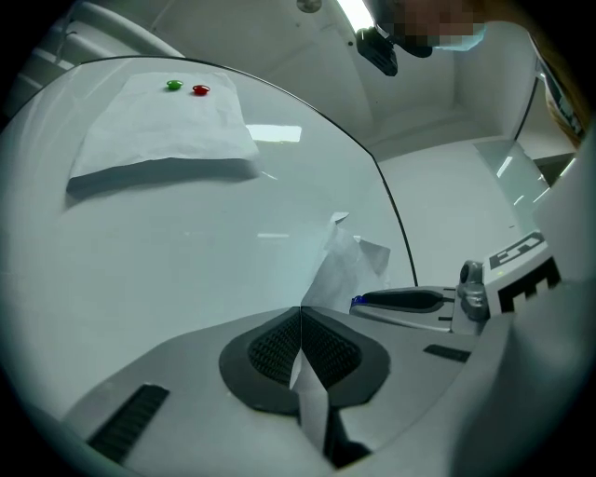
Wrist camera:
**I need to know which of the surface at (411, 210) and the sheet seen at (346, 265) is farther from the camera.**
The surface at (411, 210).

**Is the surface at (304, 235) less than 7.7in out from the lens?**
Yes.

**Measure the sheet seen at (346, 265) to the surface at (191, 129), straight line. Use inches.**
~9.5in.

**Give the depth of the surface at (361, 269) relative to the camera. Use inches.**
~7.1in.

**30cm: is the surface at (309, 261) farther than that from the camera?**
No.

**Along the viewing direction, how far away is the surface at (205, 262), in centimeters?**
~9.2cm.

